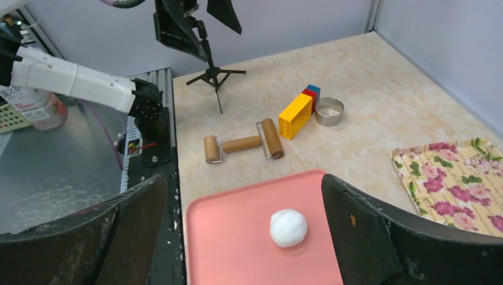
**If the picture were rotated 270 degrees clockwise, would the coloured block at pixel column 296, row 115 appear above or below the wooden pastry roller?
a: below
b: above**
b

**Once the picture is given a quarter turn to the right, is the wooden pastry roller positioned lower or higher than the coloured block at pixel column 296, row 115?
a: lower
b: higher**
b

